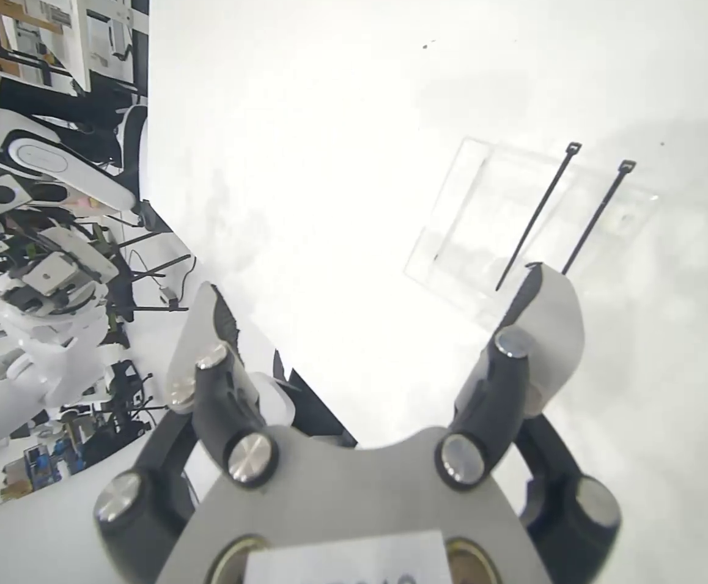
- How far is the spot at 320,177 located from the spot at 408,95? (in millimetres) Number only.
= 112
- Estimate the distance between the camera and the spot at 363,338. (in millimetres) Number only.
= 280
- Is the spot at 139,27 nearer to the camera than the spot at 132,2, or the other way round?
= spot at 139,27
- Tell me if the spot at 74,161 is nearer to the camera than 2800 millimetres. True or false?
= True
